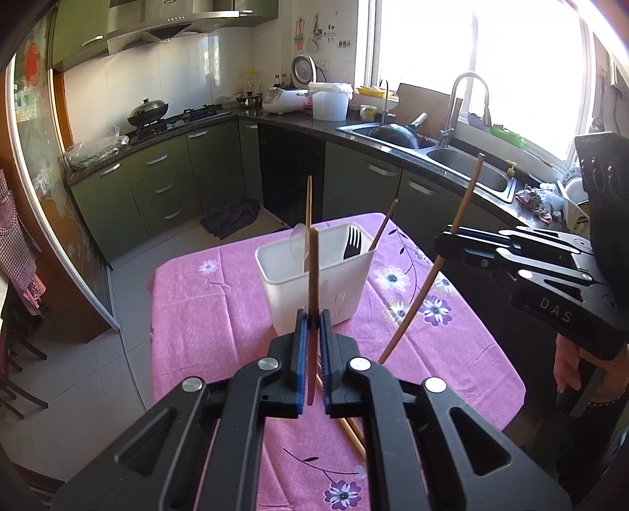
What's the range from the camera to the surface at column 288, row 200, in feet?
Roughly 4.9 feet.
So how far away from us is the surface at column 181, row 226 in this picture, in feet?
5.5 feet from the camera.
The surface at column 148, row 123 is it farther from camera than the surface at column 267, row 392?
yes
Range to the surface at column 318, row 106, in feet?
Roughly 3.7 feet from the viewpoint.
